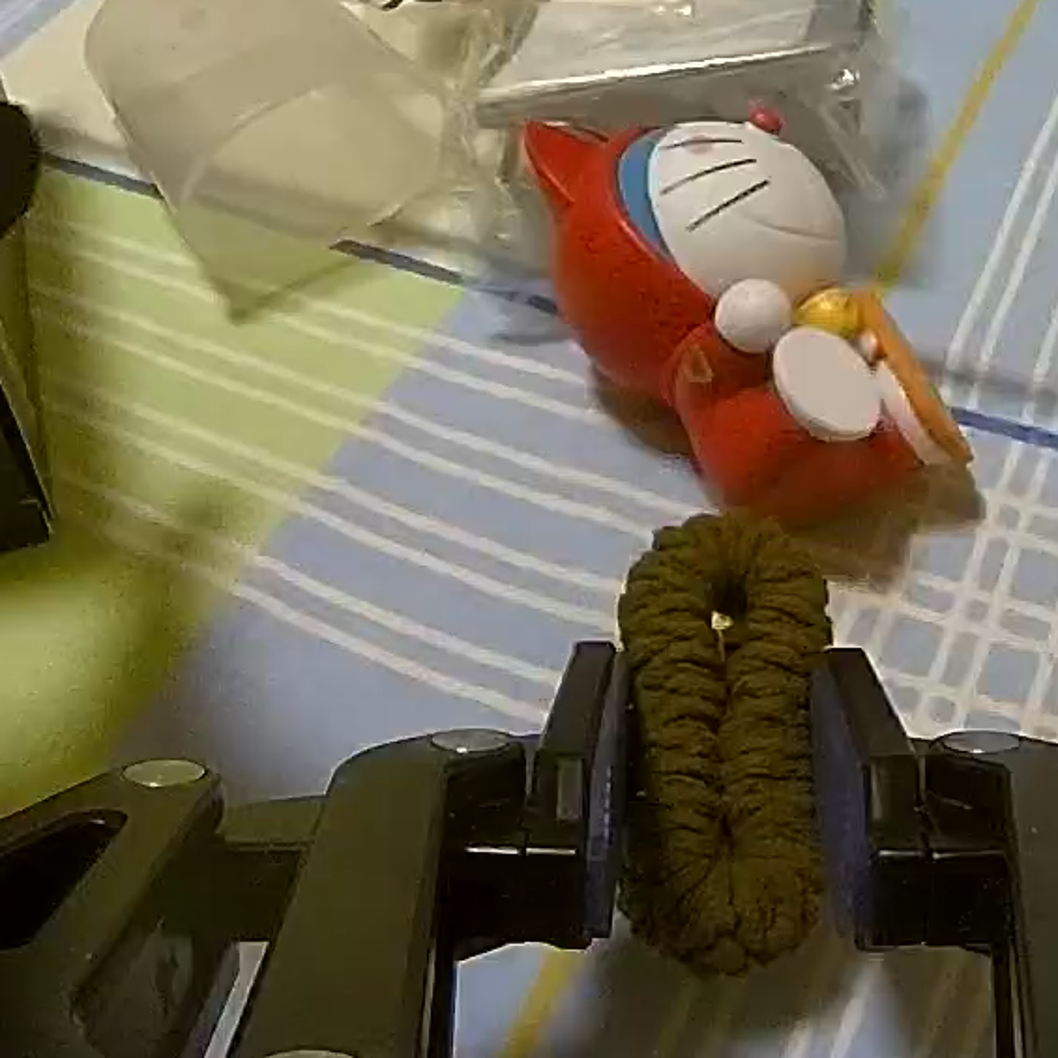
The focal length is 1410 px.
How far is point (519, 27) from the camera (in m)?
0.255
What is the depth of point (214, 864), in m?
0.085
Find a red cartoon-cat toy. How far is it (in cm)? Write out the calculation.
Location: (693, 238)
Opposite edges: (634, 133), (834, 512)
Size in pixels = √((834 - 634)² + (512 - 133)²) = 429 px
Real size ≈ 6.4 cm
Distance = focal length · real size / size in pixels = 1410 · 6.4 / 429 = 21.0 cm
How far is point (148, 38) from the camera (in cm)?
26.1
